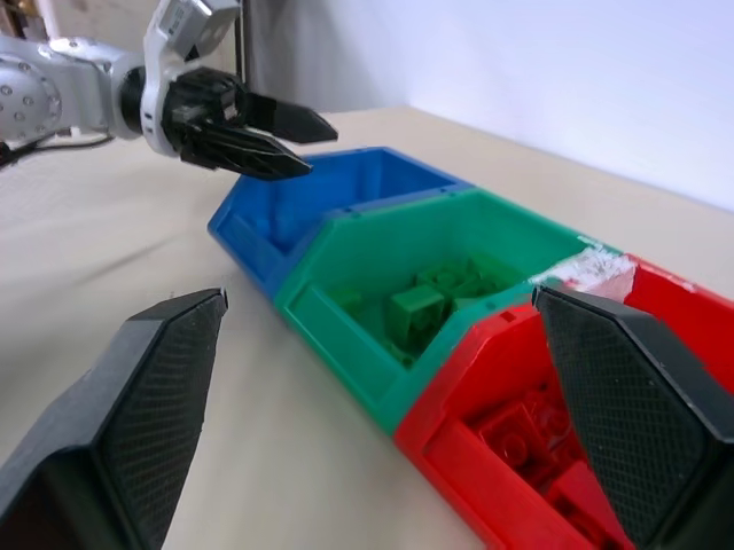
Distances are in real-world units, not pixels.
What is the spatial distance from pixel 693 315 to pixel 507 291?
0.11 metres

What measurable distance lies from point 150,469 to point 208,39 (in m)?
0.29

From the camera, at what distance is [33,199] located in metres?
0.46

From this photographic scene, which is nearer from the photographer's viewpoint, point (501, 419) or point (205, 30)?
point (501, 419)

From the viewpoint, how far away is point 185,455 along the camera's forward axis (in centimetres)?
7.7

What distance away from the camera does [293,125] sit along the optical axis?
35.1 centimetres

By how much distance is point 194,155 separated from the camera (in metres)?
0.29

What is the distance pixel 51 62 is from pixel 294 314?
223 millimetres

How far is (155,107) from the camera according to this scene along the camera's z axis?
0.28m

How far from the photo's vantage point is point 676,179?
1.949 feet

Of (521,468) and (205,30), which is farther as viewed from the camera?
(205,30)

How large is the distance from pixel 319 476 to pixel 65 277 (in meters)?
0.26

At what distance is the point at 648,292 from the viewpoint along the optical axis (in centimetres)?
25.4

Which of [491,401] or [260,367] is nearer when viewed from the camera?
[491,401]

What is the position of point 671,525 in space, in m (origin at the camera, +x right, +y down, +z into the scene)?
(0.043, 0.035, 0.062)

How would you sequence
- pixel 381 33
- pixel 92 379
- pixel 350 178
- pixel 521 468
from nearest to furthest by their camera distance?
pixel 92 379, pixel 521 468, pixel 350 178, pixel 381 33

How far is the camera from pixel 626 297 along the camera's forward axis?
0.26 metres

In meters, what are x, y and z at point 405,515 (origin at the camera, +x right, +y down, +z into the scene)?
(0.020, 0.107, 0.199)

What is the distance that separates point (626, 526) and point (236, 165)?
27.4cm

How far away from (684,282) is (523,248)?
0.10 meters

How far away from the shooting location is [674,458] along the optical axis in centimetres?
6.1

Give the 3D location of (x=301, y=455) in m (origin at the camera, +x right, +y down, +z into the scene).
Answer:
(-0.029, 0.090, 0.223)

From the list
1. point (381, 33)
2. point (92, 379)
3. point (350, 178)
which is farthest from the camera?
point (381, 33)
